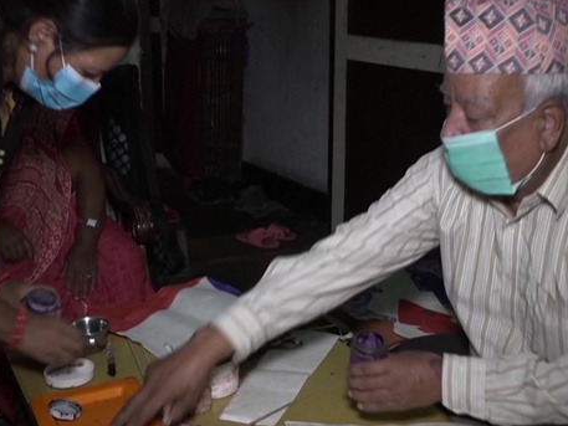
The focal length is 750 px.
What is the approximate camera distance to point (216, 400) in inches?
58.7

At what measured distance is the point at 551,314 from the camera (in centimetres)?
139

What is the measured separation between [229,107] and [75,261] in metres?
2.96

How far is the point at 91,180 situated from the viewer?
2706 millimetres

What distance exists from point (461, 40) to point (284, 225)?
12.1 feet

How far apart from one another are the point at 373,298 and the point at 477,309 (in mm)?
927

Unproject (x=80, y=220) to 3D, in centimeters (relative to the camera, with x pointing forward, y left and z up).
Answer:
(266, 72, -3)

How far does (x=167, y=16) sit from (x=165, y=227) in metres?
3.06

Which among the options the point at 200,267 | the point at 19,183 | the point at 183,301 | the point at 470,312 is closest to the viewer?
the point at 470,312

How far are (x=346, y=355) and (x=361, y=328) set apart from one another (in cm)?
59

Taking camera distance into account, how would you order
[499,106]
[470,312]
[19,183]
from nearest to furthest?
1. [499,106]
2. [470,312]
3. [19,183]

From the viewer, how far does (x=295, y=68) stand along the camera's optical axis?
503 centimetres

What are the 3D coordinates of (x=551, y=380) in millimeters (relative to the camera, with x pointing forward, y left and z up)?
(1251, -450, -282)

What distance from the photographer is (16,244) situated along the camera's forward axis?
254 cm

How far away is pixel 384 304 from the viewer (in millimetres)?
2401

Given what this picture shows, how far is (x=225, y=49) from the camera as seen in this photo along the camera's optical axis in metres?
5.21

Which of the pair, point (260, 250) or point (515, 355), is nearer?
point (515, 355)

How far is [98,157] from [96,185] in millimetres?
353

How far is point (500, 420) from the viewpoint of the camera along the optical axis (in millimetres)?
1293

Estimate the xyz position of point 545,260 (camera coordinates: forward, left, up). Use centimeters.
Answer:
(137, -48, -9)

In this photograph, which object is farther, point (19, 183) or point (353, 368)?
point (19, 183)

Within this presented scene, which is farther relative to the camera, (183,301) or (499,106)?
(183,301)

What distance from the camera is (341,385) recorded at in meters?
1.54
